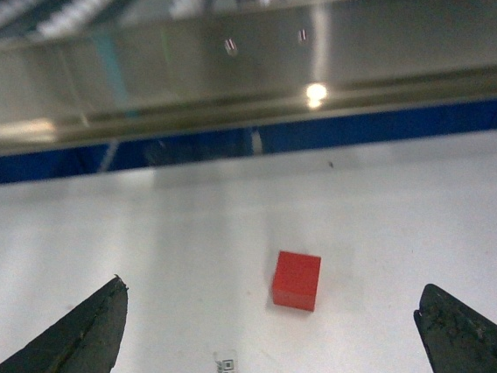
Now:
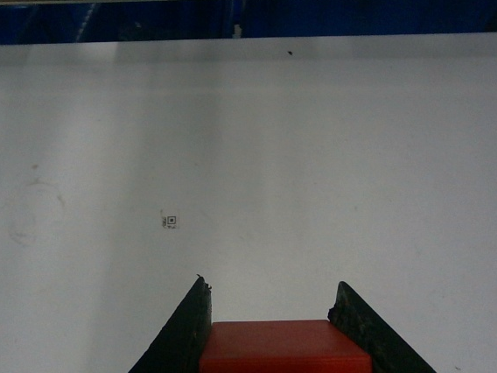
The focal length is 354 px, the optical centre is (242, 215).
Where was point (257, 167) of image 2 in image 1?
[319, 292]
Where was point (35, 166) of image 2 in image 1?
[72, 307]
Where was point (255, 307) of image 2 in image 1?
out of view
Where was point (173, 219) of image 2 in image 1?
[230, 363]
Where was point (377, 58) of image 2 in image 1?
[422, 161]
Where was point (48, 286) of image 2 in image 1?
out of view
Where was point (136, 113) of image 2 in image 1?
[178, 239]
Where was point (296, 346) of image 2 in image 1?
on the gripper
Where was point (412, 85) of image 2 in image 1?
[468, 186]
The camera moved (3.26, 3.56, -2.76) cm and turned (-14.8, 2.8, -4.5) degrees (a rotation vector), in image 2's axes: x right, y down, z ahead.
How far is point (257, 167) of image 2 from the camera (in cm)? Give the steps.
Match in image 1: (319, 292)
Lens distortion: small
Corrected for the turn = (319, 292) rotated by (14.8, -2.8, 4.5) degrees = (297, 204)
Parallax in x = 297 - 257 = 40 px
Pixels from centre = 297 - 242 = 55 px
Depth = (focal length * move right - pixels from centre * move ahead) / parallax = (354 * 3.26 - 55 * (-2.76)) / 40 = (1154.04 - (-151.8)) / 40 = 1305.84 / 40 = 32.6 cm
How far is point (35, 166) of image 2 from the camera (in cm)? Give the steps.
Match in image 1: (72, 307)
Lens distortion: small
Corrected for the turn = (72, 307) rotated by (14.8, -2.8, 4.5) degrees = (52, 201)
Parallax in y = 201 - 166 = 35 px
Pixels from centre = 201 - 215 = -14 px
Depth = (focal length * move down - pixels from centre * move ahead) / parallax = (354 * 3.56 - (-14) * (-2.76)) / 35 = (1260.24 - 38.64) / 35 = 1221.6 / 35 = 34.9 cm
